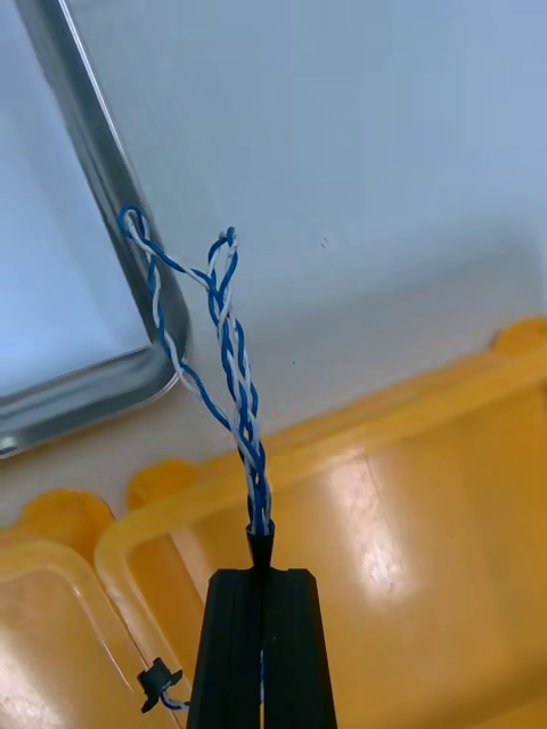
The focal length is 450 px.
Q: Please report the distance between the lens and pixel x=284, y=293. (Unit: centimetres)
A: 26.0 cm
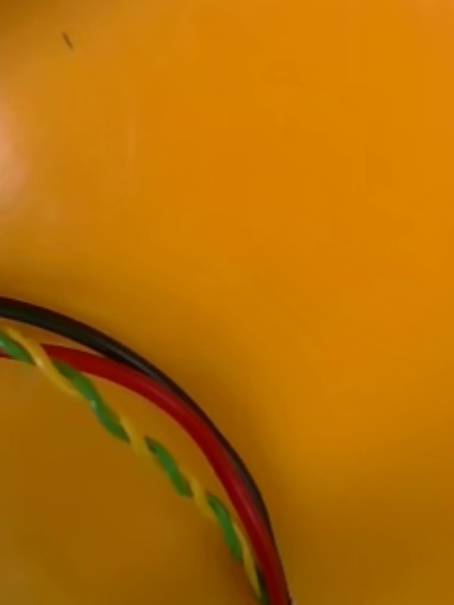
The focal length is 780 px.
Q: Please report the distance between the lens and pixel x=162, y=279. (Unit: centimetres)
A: 7.7 cm
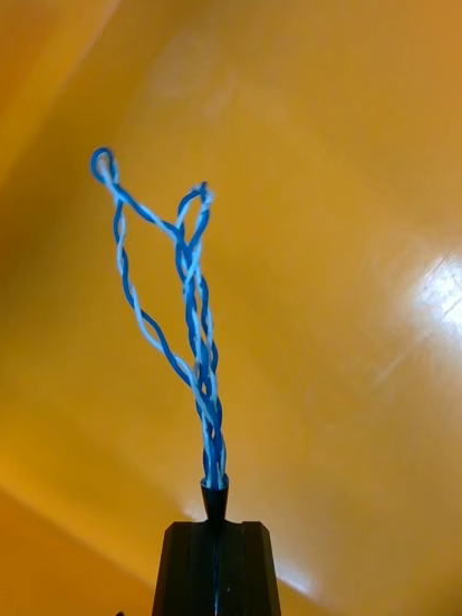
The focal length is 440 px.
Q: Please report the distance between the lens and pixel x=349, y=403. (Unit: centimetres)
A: 17.4 cm
